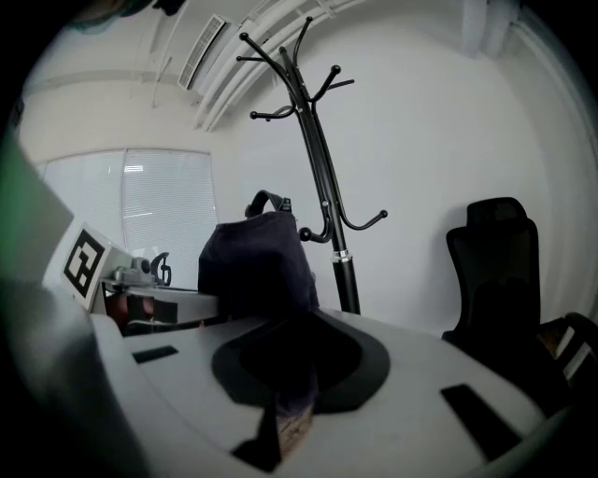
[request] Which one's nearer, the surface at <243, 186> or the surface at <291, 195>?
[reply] the surface at <291, 195>
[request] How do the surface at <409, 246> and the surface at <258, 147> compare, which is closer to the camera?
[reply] the surface at <409, 246>
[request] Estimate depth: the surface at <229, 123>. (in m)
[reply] 1.77m
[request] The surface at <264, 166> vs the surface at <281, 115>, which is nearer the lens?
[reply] the surface at <281, 115>
